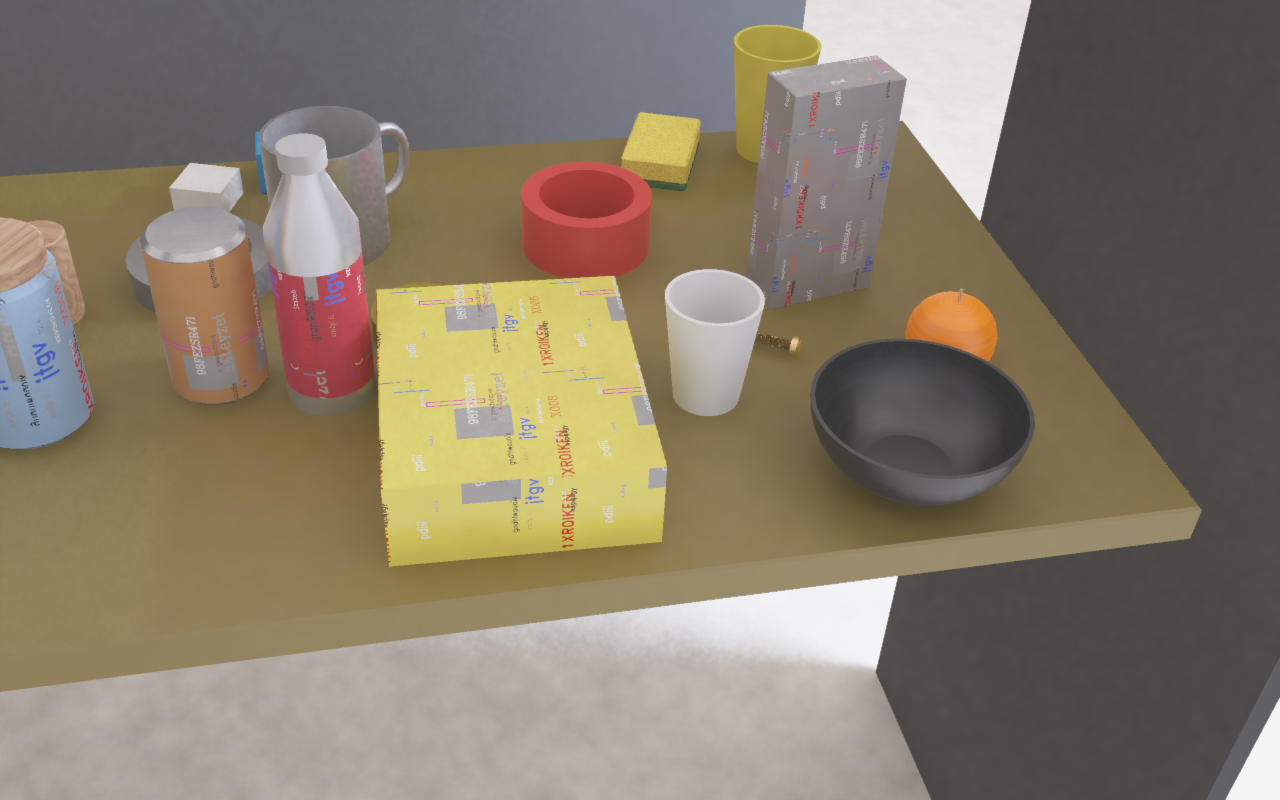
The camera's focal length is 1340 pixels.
- At what distance from the camera does the box at 823,178 appear? Use a full sentence.
- Relative to the camera, the box at 823,178 sits at a depth of 0.975 meters.
- At what distance from the camera does the cup at 711,346 appear? Use a full sentence.
- Relative to the camera, the cup at 711,346 sits at a depth of 0.882 meters.
- At what distance from the camera does the sponge at 662,150 appear? Use a full sentence.
- Relative to the camera, the sponge at 662,150 sits at a depth of 1.170 meters.
- At what distance from the camera does the bolt at 780,343 appear? Use a full sentence.
- Relative to the camera, the bolt at 780,343 sits at a depth of 0.983 meters.
- At what distance from the camera does the point at 653,161 appear? Use a full sentence.
- Relative to the camera, the point at 653,161 sits at a depth of 1.156 meters.
